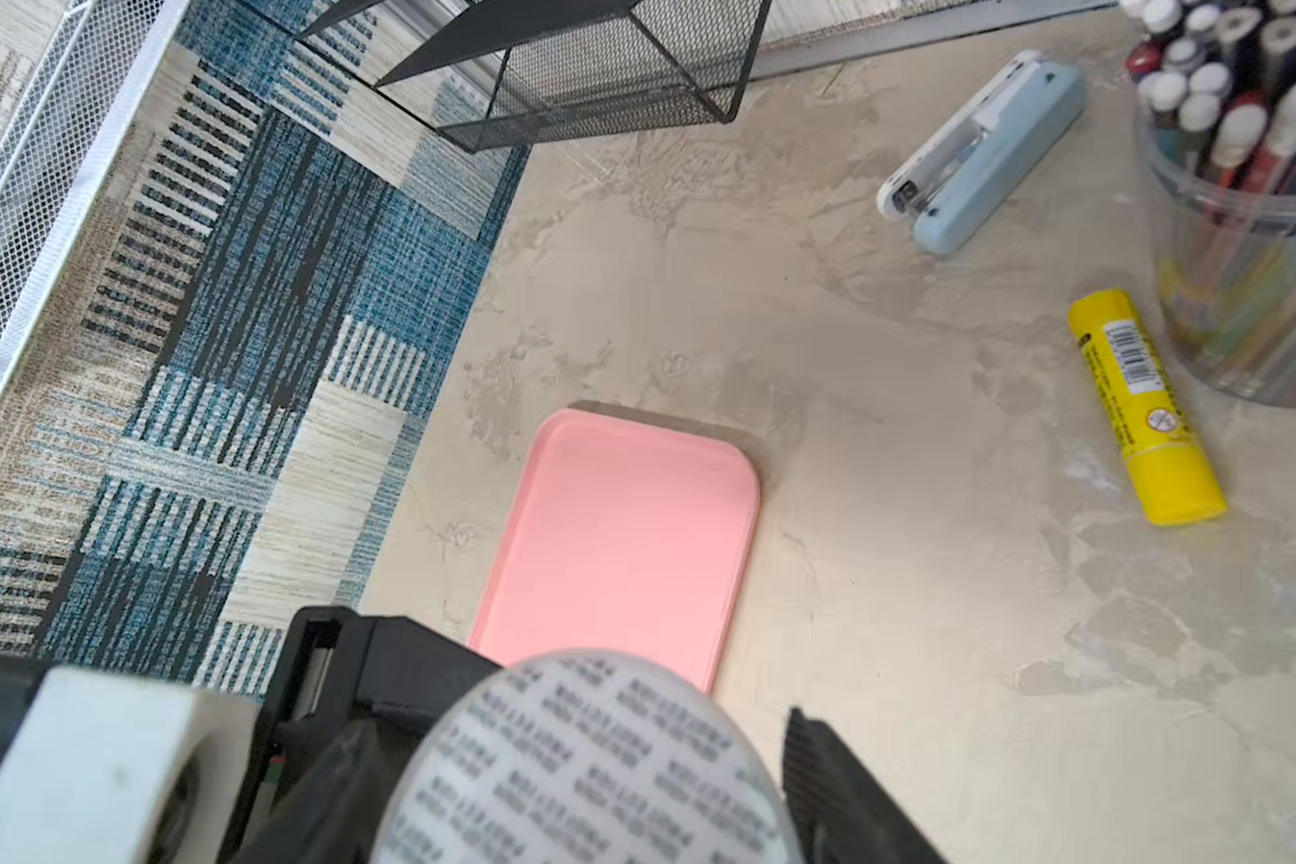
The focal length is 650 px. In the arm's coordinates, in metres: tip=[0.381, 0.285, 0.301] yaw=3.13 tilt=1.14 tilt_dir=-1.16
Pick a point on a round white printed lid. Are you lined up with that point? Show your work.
Round white printed lid: pixel (581, 837)
Where the gripper would land if lowered straight down: (589, 768)
Offset right in the image ≈ 0.017 m
Offset up in the image ≈ -0.007 m
Image right, in the arm's axes = (cos(yaw), sin(yaw)) = (cos(3.13), sin(3.13)) = (-1.000, 0.012)
Image up, in the arm's axes = (-sin(yaw), cos(yaw)) = (-0.012, -1.000)
Move = offset right × image right + offset up × image up = 0.017 × (-1.000, 0.012) + (-0.007) × (-0.012, -1.000) = (-0.017, 0.007) m
Goal = tip + move = (0.381, 0.285) + (-0.017, 0.007) = (0.364, 0.292) m
Length of the move = √((-0.017)² + 0.007²) = 0.018 m
Lined up (within 0.02 m)? 0.018 < 0.02, so yes
